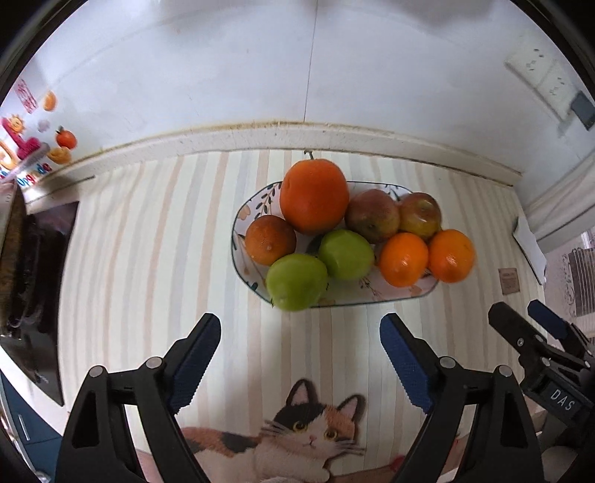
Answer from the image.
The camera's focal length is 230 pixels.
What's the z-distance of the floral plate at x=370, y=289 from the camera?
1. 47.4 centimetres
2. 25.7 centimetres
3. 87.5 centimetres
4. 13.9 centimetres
2

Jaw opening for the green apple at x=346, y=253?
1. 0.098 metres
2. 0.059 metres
2

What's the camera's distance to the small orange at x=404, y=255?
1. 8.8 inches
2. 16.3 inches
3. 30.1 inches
1

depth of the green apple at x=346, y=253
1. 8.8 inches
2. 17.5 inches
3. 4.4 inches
1

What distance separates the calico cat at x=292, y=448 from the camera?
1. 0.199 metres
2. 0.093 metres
1

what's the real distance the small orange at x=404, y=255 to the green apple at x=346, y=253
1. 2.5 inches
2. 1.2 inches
1

